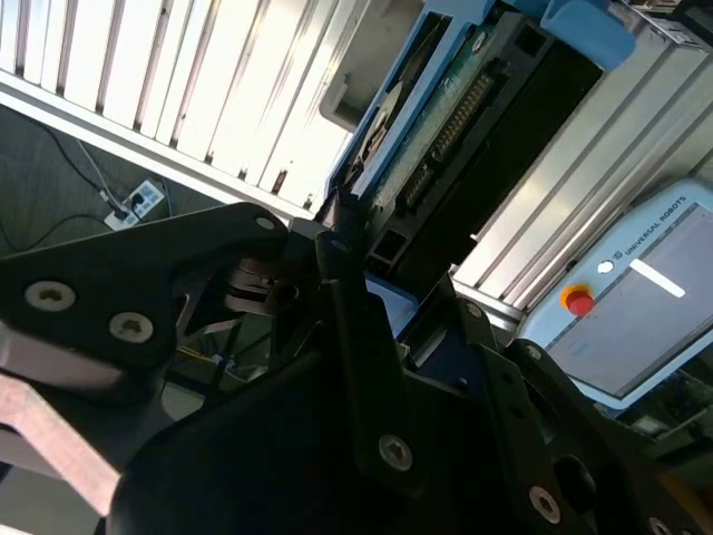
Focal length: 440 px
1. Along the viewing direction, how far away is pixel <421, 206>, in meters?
0.120 meters.
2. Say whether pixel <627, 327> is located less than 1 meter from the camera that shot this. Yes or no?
Yes.
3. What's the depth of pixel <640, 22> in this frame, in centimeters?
40.5 centimeters.
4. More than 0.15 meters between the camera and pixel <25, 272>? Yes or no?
No.
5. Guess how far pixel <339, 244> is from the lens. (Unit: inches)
4.6 inches.
